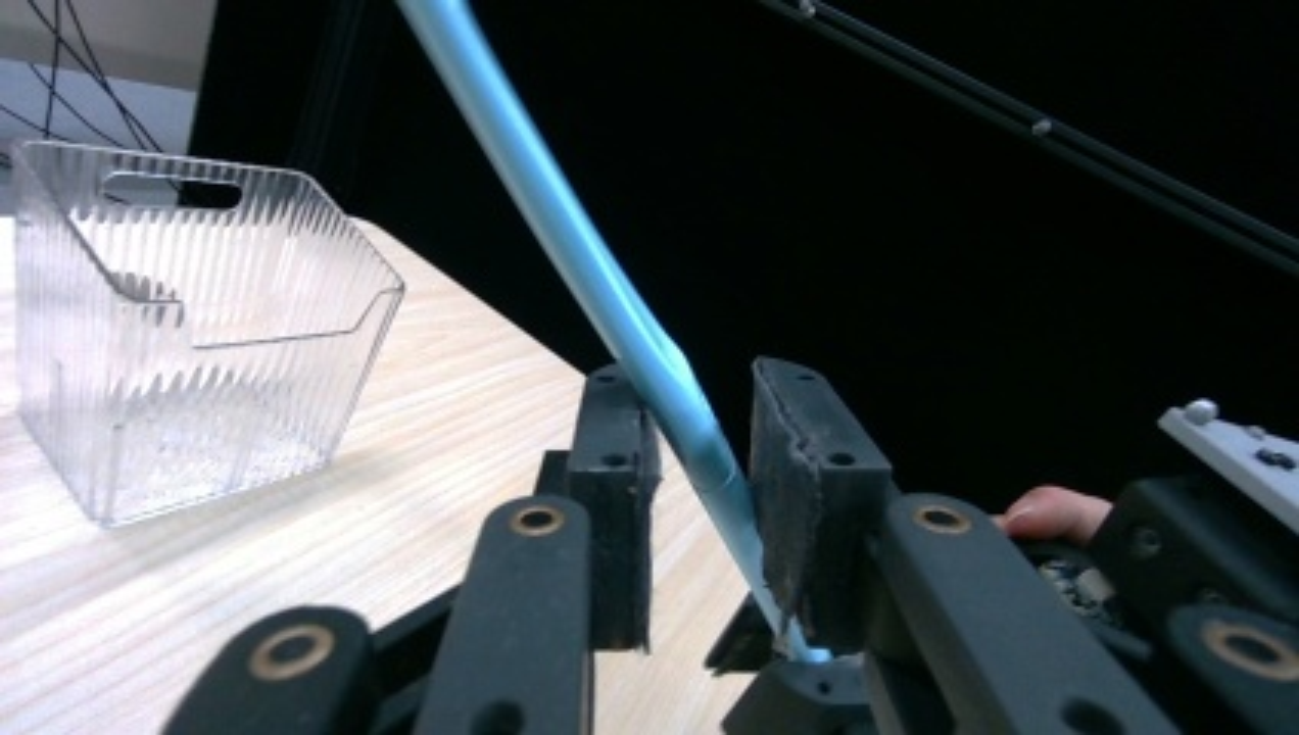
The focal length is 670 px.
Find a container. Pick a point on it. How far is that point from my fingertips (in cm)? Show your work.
Where the fingertips would meet: pixel (706, 411), depth ≈ 11.4 cm
Container: pixel (209, 289), depth ≈ 30.8 cm
Ahead = object depth − fingertip depth = 30.8 − 11.4 = 19.4 cm
Right of the fingertips ≈ -21.5 cm
Down from the fingertips ≈ -4.4 cm
Distance = √(ahead² + right² + down²) = √(19.4² + (-21.5)² + (-4.4)²) = 29.3 cm
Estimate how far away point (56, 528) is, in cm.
24.0
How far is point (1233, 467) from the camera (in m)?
0.148
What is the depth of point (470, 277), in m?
1.110
